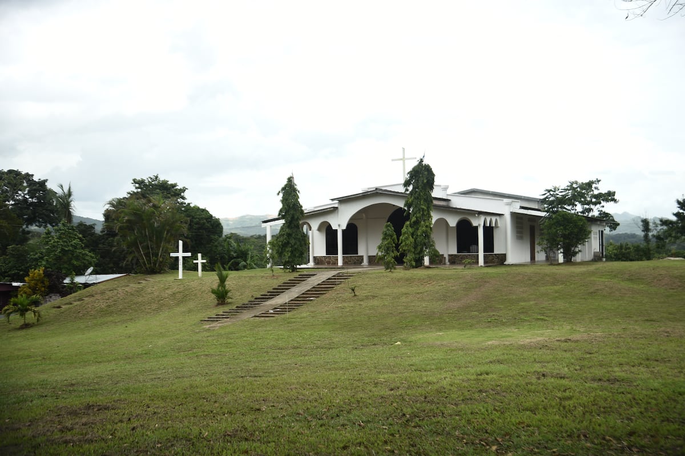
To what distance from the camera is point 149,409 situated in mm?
7062

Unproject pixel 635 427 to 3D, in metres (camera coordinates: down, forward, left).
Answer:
(2.19, 5.76, -3.22)

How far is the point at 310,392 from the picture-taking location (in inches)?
302

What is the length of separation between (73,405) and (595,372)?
303 inches

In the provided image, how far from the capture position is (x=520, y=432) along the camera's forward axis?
579cm

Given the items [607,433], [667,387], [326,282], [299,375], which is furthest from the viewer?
[326,282]

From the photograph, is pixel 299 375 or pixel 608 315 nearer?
pixel 299 375

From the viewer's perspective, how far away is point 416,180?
1083 inches

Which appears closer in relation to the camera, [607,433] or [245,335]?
[607,433]

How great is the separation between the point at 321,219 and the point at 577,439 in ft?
93.7

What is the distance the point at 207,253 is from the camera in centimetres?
4791

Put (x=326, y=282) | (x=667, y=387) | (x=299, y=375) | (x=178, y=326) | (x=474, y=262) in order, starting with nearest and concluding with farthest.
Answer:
(x=667, y=387) → (x=299, y=375) → (x=178, y=326) → (x=326, y=282) → (x=474, y=262)

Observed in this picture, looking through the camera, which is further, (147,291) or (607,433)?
(147,291)

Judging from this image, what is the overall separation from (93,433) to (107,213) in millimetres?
42564

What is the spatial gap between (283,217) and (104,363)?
660 inches

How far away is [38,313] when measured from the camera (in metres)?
24.3

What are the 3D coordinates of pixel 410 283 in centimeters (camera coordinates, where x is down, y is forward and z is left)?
(237, 2247, -292)

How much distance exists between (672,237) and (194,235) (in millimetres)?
38028

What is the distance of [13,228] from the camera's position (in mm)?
39844

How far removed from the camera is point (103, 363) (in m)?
12.3

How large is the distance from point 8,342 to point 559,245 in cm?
2512

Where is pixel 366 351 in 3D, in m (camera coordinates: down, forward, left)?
(2.77, 11.73, -0.53)

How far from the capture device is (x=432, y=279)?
74.0 ft
